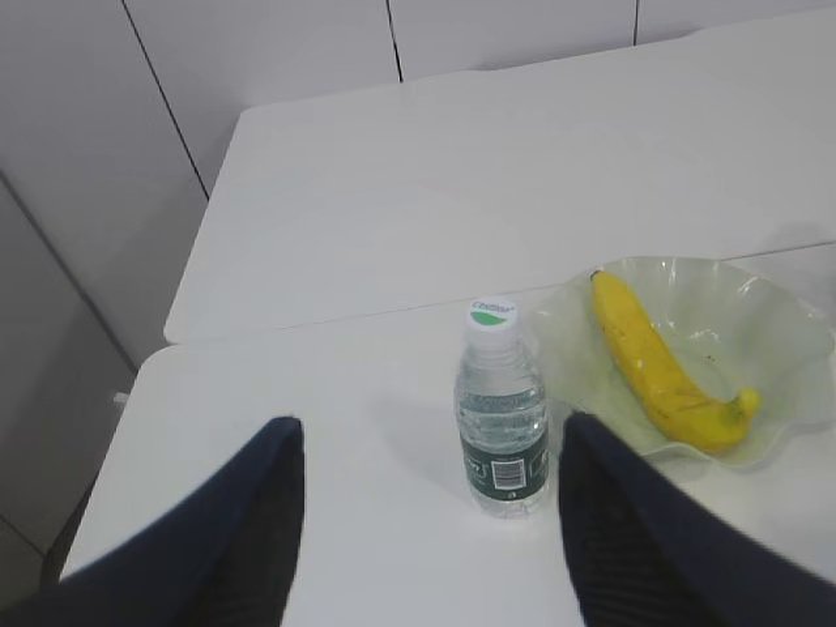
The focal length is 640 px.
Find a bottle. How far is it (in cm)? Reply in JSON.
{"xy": [502, 412], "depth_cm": 38.5}
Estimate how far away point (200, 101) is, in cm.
108.8
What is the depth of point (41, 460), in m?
1.221
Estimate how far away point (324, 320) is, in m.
0.641
